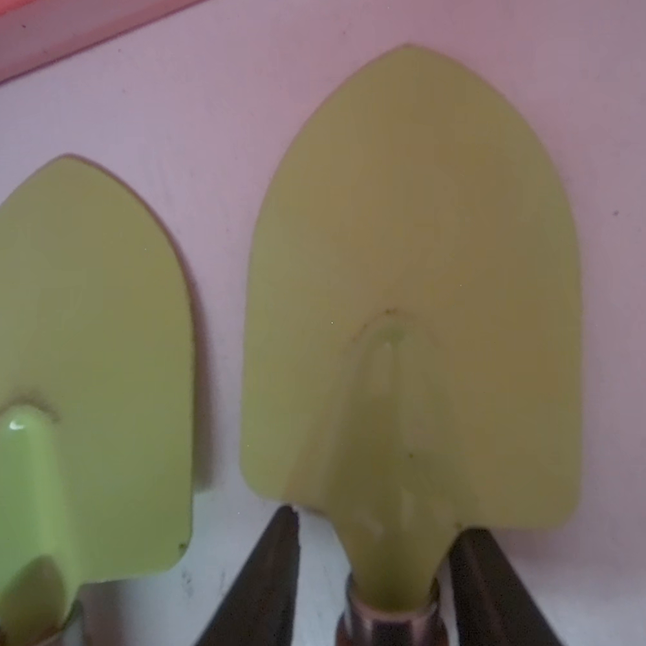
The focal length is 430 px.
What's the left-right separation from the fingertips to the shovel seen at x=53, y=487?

left: 7.0 cm

